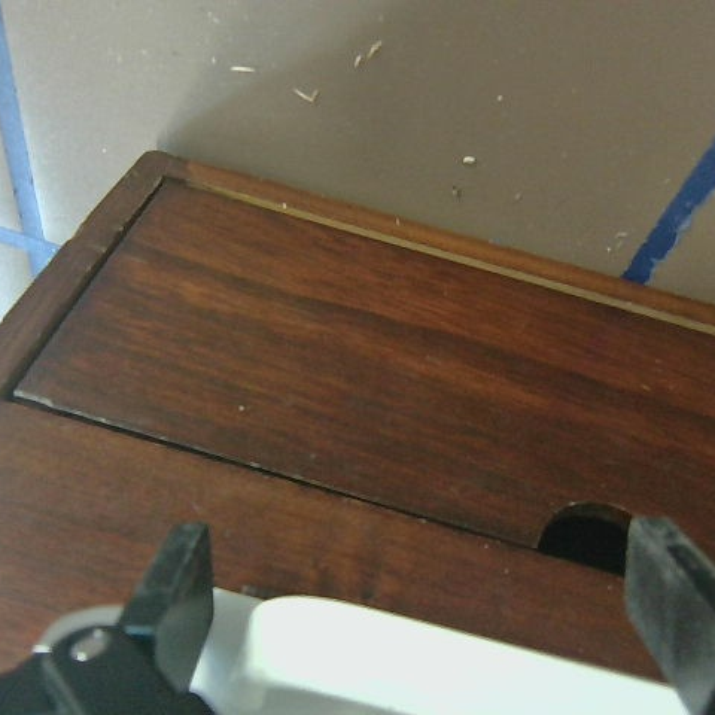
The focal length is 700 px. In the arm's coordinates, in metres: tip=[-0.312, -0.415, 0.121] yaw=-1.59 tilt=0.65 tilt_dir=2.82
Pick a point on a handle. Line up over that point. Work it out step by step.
Handle: pixel (447, 672)
Going straight down, the gripper lands at: (486, 206)
Error right in the picture ≈ 0.012 m, ignoring height (the point only appears left of the landing spot because of the viewpoint)
Error up in the picture ≈ -0.030 m
Picture right, in the arm's axes = (cos(yaw), sin(yaw)) = (cos(-1.59), sin(-1.59)) = (-0.019, -1.000)
Picture up, in the arm's axes = (-sin(yaw), cos(yaw)) = (1.000, -0.019)
Move = error right · picture right + error up · picture up = 0.012 · (-0.019, -1.000) + (-0.030) · (1.000, -0.019) = (-0.030, -0.011) m
Goal = tip + move = (-0.312, -0.415) + (-0.030, -0.011) = (-0.342, -0.426) m
Distance to move = √((-0.030)² + (-0.011)²) = 0.032 m
Lined up to begin with (within 0.02 m)? 0.032 ≥ 0.02, so no
